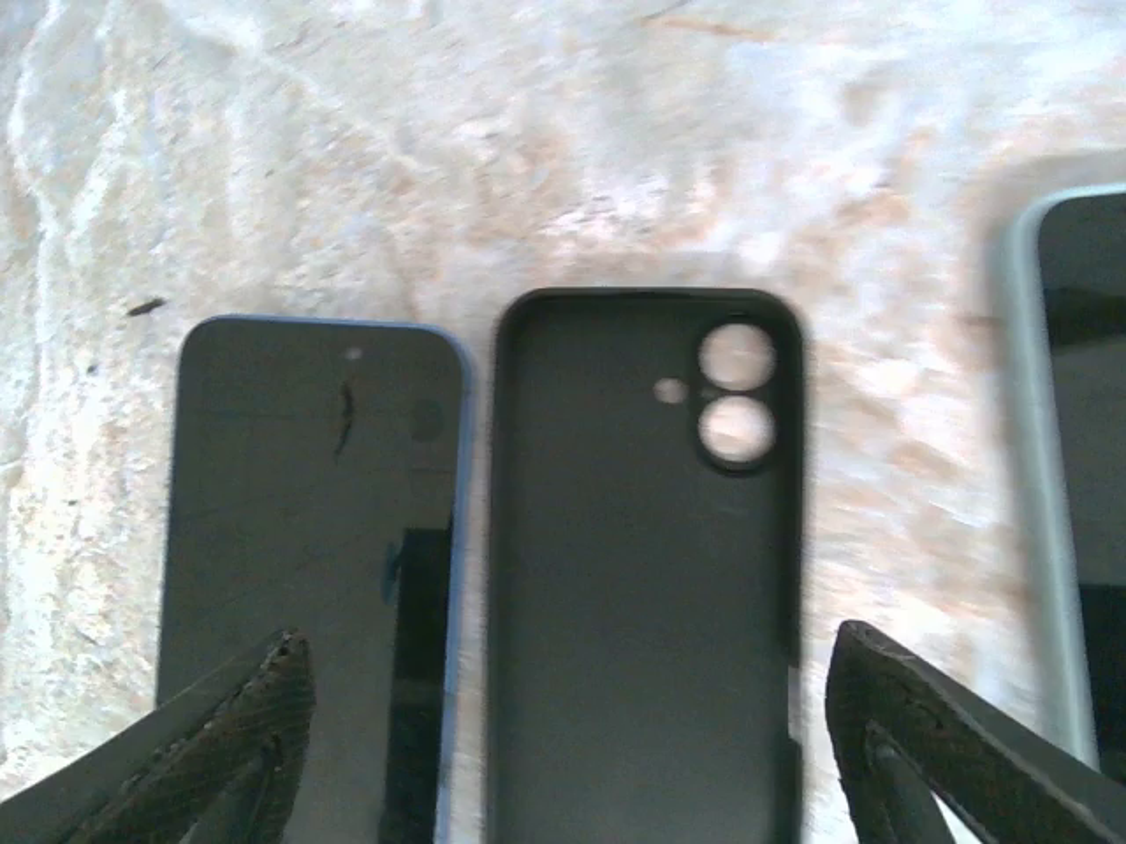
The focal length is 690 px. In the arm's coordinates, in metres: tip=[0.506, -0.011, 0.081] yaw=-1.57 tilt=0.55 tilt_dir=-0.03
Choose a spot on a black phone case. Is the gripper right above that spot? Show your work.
Black phone case: at (646, 558)
Spot straight below the gripper: (564, 584)
Error right in the image ≈ 0.019 m
Error up in the image ≈ 0.006 m
Image right, in the arm's axes = (cos(yaw), sin(yaw)) = (cos(-1.57), sin(-1.57)) = (0.001, -1.000)
Image up, in the arm's axes = (-sin(yaw), cos(yaw)) = (1.000, 0.001)
Move = error right × image right + error up × image up = 0.019 × (0.001, -1.000) + 0.006 × (1.000, 0.001) = (0.006, -0.019) m
Goal = tip + move = (0.506, -0.011) + (0.006, -0.019) = (0.512, -0.030) m
Length of the move = √(0.006² + (-0.019)²) = 0.01992 m
Lined up (within 0.02 m)? 0.01992 < 0.02, so yes
